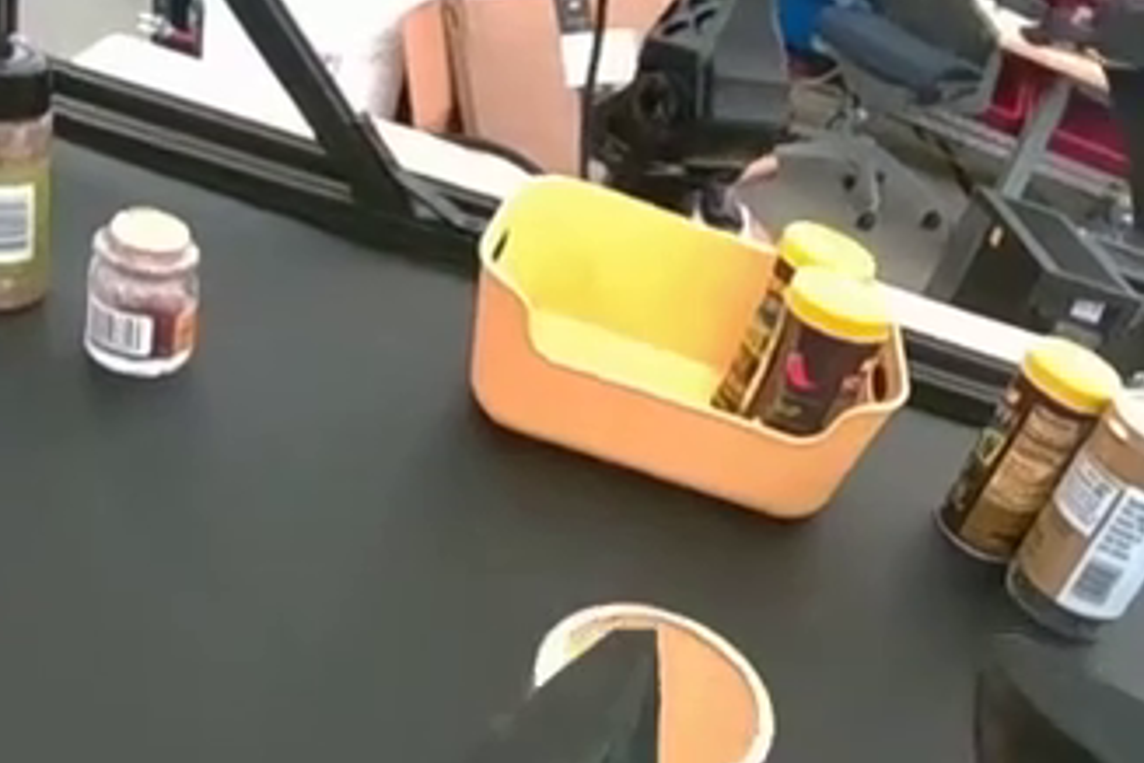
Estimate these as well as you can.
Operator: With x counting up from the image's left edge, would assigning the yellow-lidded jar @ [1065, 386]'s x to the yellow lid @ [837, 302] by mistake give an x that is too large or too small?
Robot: too large
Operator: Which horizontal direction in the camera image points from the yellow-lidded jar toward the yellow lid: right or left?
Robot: left
